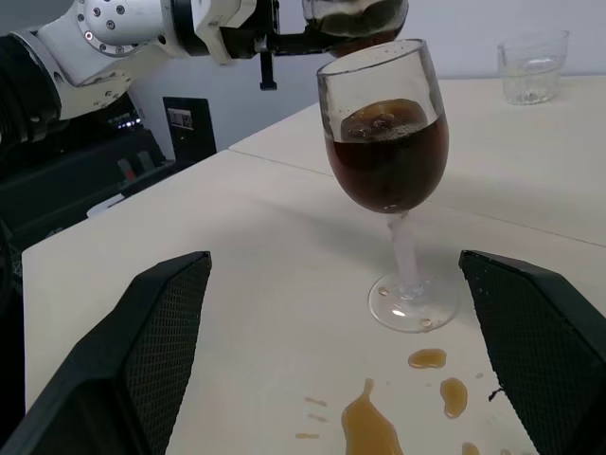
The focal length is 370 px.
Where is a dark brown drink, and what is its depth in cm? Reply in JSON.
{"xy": [388, 163], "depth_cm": 19.4}
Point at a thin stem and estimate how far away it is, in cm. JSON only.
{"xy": [402, 239], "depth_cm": 24.0}
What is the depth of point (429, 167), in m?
0.20
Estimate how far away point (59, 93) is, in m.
0.27
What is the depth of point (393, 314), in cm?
27.3
